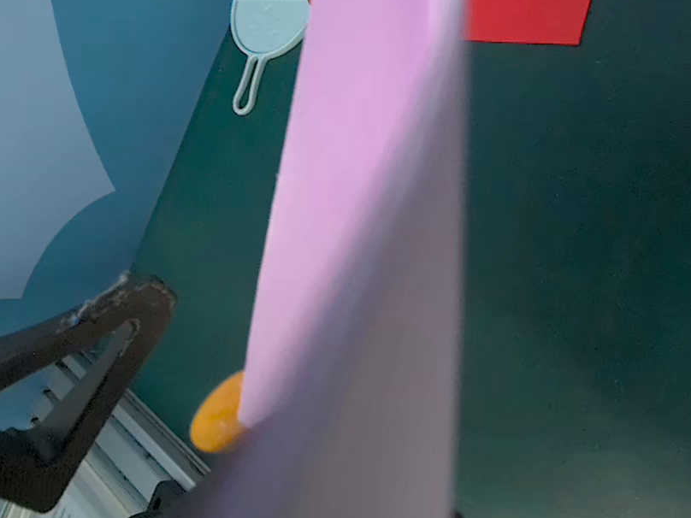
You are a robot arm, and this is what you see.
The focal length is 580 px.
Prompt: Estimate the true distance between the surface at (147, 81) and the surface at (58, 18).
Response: 92 mm

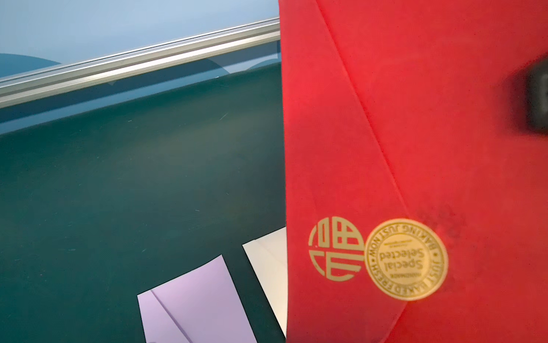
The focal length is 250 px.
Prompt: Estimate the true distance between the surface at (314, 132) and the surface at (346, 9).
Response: 47 mm

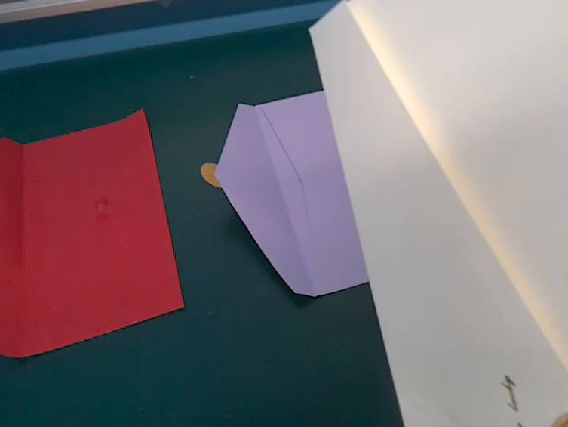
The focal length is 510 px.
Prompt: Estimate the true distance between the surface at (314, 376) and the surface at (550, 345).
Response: 234 mm

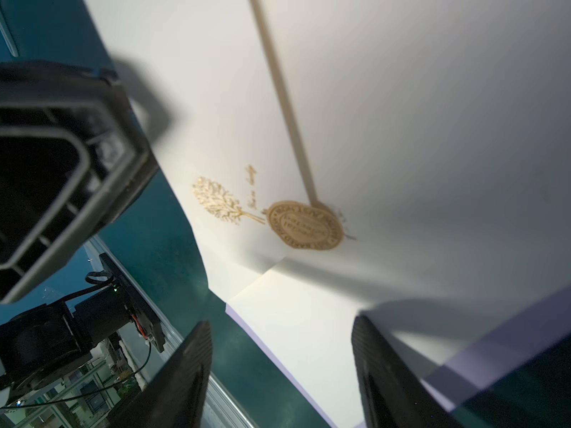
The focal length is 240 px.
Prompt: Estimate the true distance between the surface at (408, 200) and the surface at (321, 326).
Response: 73 mm

